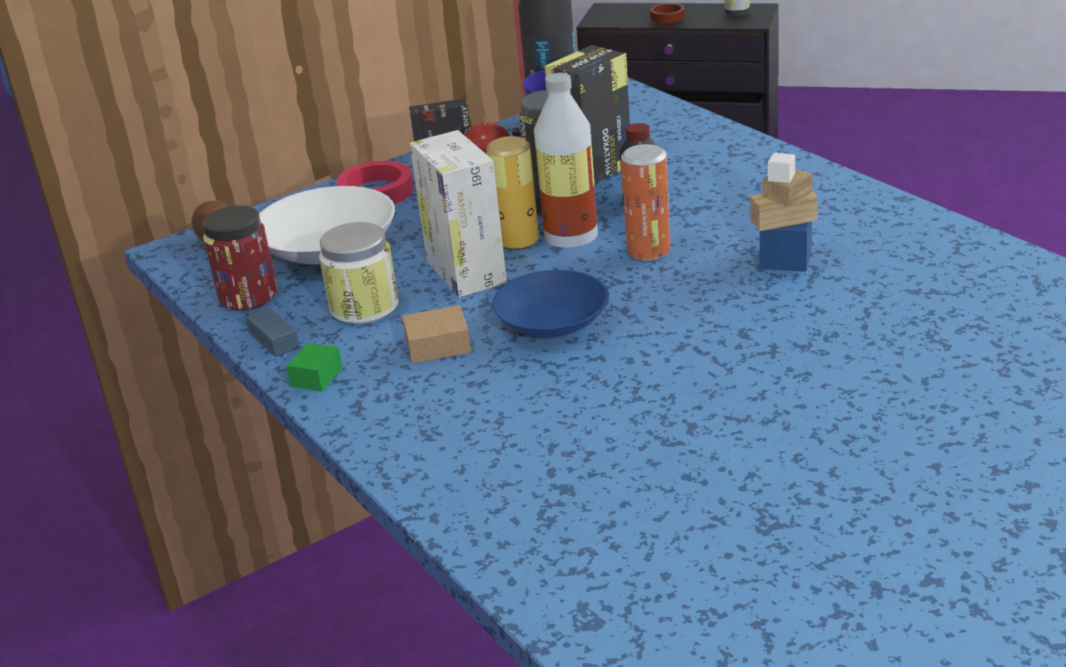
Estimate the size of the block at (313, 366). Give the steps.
Physical size ≈ 5.4 cm
Endpoints: (289, 363), (339, 370)
Apparent size = sqrt((339 - 289)^2 + (370 - 363)^2) = 50 px
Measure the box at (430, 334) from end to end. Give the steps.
Physical size ≈ 6.8 cm
Endpoints: (405, 339), (467, 328)
Apparent size = sqrt((467 - 405)^2 + (339 - 328)^2) = 63 px
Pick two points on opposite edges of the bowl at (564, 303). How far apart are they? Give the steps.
Physical size ≈ 12.9 cm
Endpoints: (492, 303), (606, 303)
Apparent size = 606 - 492 = 114 px
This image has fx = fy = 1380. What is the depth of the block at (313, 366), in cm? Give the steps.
Depth = focal length * physical size / apparent size = 1380 * 5.4 / 50 = 149.0 cm
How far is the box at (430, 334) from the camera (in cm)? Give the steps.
Depth = focal length * physical size / apparent size = 1380 * 6.8 / 63 = 149.0 cm
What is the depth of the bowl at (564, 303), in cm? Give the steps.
Depth = focal length * physical size / apparent size = 1380 * 12.9 / 114 = 156.2 cm
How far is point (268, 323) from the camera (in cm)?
157.7
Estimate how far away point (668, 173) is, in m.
1.875
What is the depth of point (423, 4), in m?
2.321
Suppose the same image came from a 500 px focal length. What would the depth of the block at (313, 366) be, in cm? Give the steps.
Depth = focal length * physical size / apparent size = 500 * 5.4 / 50 = 54.0 cm
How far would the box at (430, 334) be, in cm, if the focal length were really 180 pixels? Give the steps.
Depth = focal length * physical size / apparent size = 180 * 6.8 / 63 = 19.4 cm
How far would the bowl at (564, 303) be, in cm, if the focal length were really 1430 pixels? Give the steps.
Depth = focal length * physical size / apparent size = 1430 * 12.9 / 114 = 161.8 cm
